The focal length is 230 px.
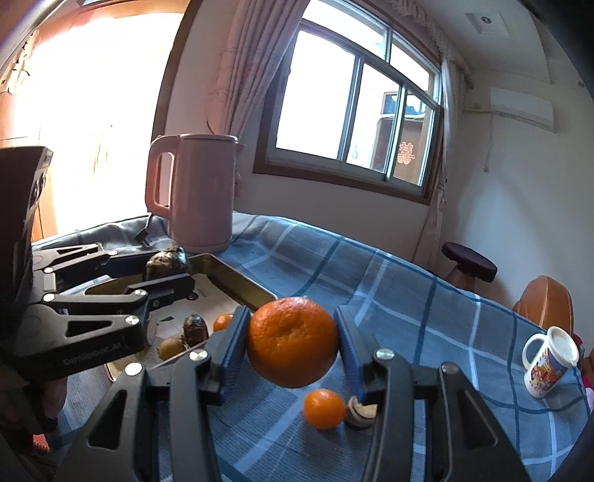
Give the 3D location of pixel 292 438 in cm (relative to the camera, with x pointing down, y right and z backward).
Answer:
(15.6, 0.2, -14.4)

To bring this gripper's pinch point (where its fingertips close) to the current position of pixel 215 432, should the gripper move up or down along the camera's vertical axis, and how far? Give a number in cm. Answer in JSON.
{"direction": "down", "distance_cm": 11.1}

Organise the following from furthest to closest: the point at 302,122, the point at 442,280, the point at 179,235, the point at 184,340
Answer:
1. the point at 302,122
2. the point at 179,235
3. the point at 442,280
4. the point at 184,340

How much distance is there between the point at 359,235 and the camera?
1721mm

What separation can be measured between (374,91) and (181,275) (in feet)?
6.145

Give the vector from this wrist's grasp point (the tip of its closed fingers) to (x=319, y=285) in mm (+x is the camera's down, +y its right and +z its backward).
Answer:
(17, 48, -251)

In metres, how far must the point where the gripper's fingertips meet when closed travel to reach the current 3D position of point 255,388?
0.116

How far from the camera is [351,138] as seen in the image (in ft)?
4.533

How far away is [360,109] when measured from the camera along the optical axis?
53.24 inches

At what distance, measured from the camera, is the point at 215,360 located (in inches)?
2.92

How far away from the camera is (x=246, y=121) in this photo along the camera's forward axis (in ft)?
2.977

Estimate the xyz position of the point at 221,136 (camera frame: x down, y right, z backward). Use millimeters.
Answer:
(-210, -123, -354)

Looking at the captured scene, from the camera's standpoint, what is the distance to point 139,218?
1.468ft

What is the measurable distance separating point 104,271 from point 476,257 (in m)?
2.347

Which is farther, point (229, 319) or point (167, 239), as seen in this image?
point (167, 239)

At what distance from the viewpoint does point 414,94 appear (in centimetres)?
143.1

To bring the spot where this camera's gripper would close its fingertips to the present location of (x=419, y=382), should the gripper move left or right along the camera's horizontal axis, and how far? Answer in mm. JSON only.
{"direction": "right", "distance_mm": 46}

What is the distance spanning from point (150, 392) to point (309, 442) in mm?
152

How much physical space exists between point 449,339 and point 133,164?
1.382 meters

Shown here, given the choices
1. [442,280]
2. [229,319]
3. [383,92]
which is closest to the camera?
[229,319]

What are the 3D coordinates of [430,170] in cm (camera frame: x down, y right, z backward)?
(-84.9, 143.9, -188.5)

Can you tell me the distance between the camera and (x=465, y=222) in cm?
190.7

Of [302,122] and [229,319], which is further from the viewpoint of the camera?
[302,122]

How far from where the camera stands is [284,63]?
3.032 ft

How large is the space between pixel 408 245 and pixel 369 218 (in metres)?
0.774

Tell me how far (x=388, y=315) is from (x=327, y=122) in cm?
137.7

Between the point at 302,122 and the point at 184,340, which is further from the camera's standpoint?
the point at 302,122
